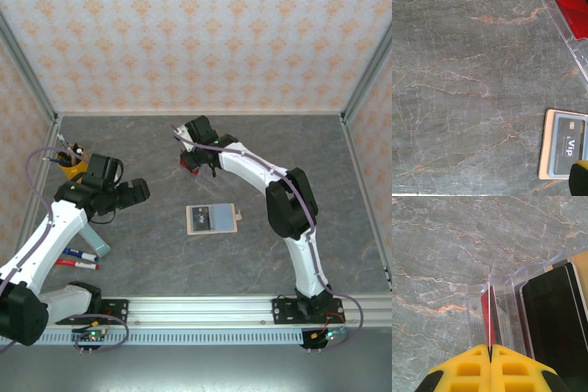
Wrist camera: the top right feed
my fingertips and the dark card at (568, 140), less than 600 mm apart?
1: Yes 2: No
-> 1: Yes
